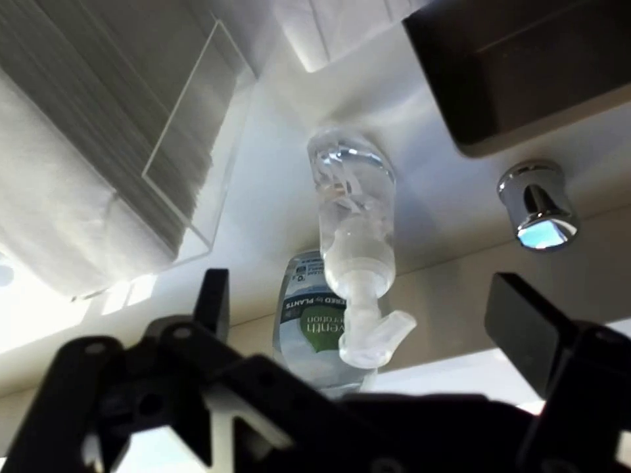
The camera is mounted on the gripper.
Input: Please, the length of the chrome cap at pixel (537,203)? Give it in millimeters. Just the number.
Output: 69
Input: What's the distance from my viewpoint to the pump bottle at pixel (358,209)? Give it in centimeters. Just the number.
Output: 31.6
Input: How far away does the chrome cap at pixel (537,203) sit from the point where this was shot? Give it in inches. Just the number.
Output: 13.5
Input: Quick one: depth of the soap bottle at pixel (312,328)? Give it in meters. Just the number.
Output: 0.386
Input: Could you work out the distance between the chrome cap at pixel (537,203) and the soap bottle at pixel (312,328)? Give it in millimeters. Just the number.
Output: 189
